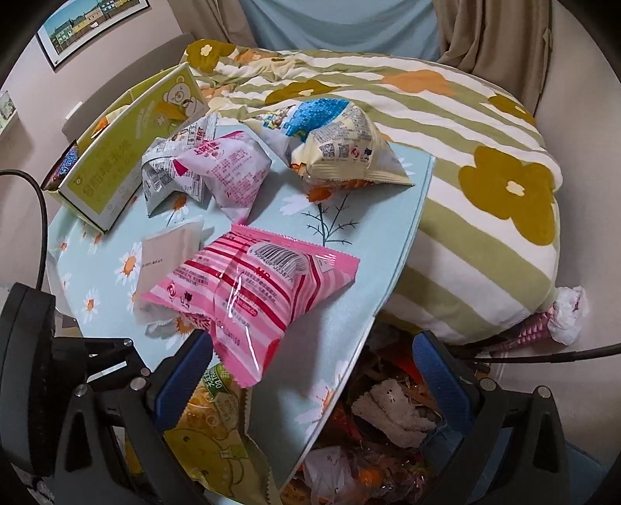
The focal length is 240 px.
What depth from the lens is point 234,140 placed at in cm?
20.8

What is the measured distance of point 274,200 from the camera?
9.00 inches

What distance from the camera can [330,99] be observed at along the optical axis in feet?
0.546

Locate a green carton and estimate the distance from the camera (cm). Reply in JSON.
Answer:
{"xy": [117, 171], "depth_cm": 24.9}

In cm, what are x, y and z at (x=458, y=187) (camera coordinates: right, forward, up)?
(30.1, 40.3, 15.8)

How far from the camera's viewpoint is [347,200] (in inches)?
8.32

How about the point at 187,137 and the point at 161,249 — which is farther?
the point at 187,137

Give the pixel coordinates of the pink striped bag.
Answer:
(252, 287)

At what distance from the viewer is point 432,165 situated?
214 mm

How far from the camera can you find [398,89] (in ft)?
1.903

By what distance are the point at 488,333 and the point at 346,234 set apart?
434mm

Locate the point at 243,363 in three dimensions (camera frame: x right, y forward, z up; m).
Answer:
(-0.034, 0.110, -0.049)

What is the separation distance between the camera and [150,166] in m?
0.215

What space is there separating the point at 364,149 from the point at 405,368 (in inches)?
20.22

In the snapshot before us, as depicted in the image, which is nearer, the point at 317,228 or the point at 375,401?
the point at 317,228

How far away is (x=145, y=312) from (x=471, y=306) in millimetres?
498

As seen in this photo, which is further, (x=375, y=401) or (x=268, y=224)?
(x=375, y=401)

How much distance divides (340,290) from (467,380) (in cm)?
11.8

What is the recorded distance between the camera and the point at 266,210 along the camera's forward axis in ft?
0.738
